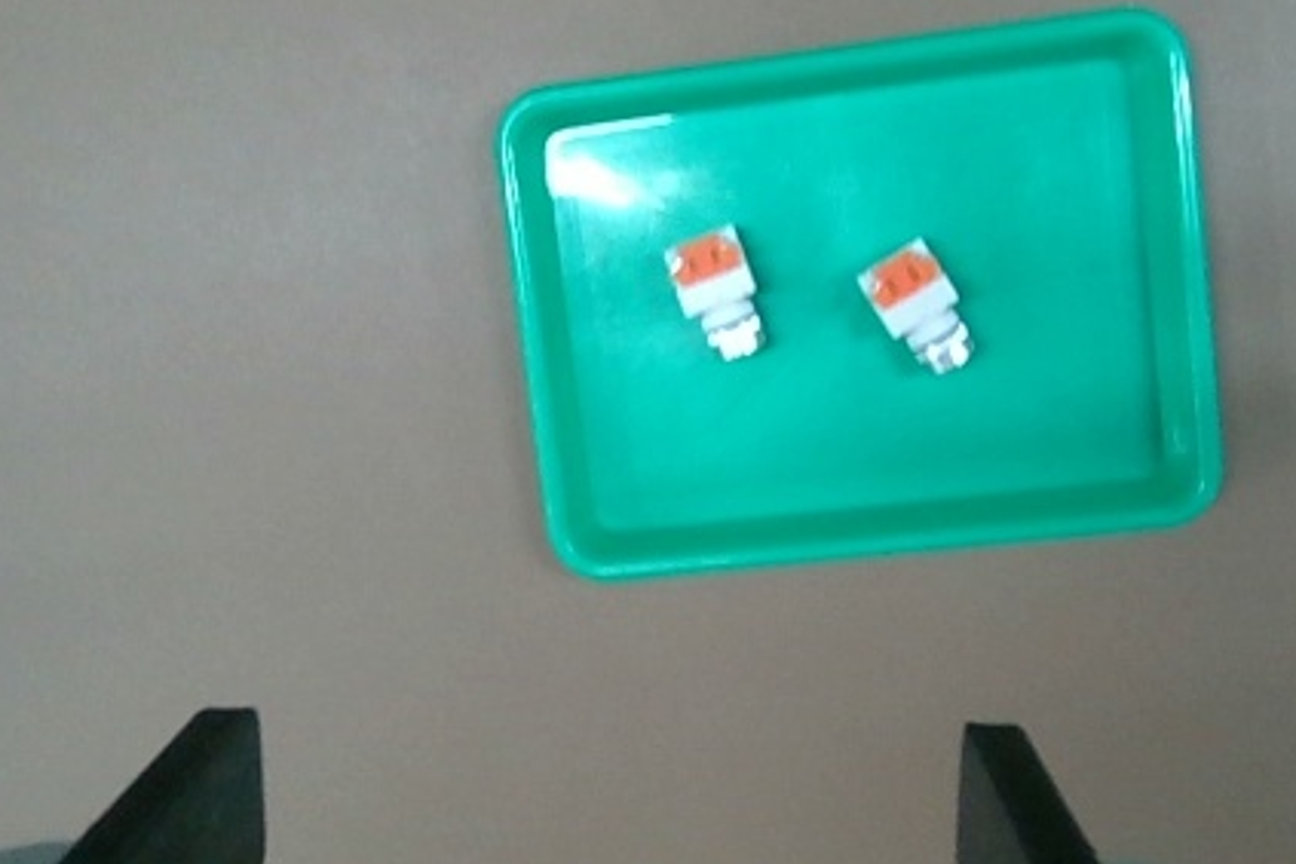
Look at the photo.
Camera-to-green tray range? Its depth is about 59.5 centimeters.
How broad is the green tray? I'd estimate 33.4 centimeters.
